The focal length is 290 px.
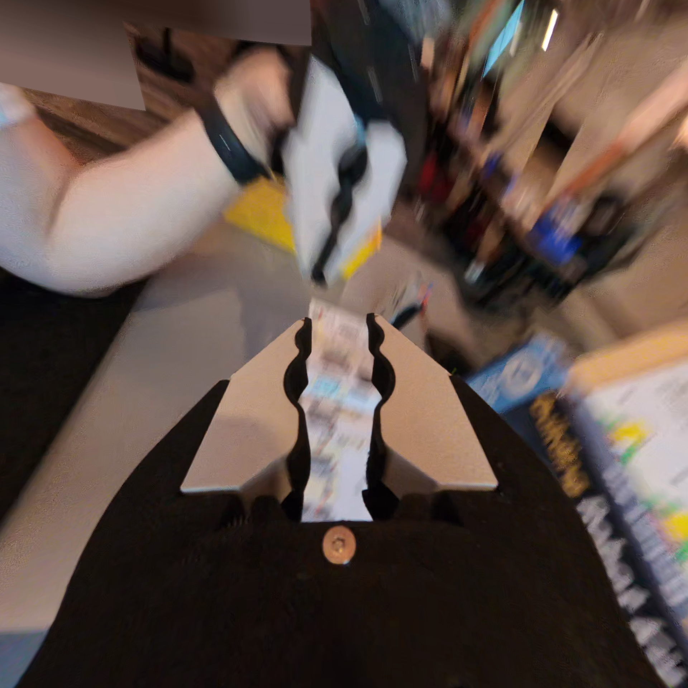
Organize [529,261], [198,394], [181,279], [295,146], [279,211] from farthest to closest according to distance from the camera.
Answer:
1. [529,261]
2. [279,211]
3. [181,279]
4. [198,394]
5. [295,146]

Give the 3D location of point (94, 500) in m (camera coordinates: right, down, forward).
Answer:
(-0.207, 0.130, 0.239)

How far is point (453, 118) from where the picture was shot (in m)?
3.04

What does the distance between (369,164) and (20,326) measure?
33.2cm

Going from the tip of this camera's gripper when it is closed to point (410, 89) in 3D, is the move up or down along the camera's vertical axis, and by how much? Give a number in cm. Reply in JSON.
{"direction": "up", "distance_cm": 14.2}

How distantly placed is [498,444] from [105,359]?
0.37 meters

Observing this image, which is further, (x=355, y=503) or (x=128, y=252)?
(x=355, y=503)

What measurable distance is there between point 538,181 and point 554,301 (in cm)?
112.7

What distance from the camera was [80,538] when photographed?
0.22 m

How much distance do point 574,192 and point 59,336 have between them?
152.10 inches

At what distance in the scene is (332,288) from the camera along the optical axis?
0.56 meters

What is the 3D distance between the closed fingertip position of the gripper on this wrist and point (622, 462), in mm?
307

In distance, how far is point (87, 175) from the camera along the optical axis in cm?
24.9

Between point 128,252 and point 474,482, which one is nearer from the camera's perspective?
point 474,482

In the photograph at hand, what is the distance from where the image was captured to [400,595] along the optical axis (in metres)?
0.04

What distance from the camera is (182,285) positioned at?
39.4cm

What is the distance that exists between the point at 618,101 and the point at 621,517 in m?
7.23

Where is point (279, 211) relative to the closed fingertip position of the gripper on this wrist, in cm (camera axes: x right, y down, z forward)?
(-10.6, -20.8, 32.8)

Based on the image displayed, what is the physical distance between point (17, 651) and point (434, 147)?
4.53 meters

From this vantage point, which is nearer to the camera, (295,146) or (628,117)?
(295,146)

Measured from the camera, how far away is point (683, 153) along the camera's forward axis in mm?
4221

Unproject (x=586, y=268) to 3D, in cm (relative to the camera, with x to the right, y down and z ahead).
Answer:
(200.5, -62.1, 238.8)

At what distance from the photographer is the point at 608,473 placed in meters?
0.24

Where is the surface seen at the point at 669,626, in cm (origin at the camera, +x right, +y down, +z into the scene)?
(21.2, 18.4, 18.8)

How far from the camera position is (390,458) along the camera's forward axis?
0.07 m

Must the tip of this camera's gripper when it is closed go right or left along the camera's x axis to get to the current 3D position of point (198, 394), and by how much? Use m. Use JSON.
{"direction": "left", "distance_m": 0.164}

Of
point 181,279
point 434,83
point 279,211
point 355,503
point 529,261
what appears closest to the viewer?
point 355,503
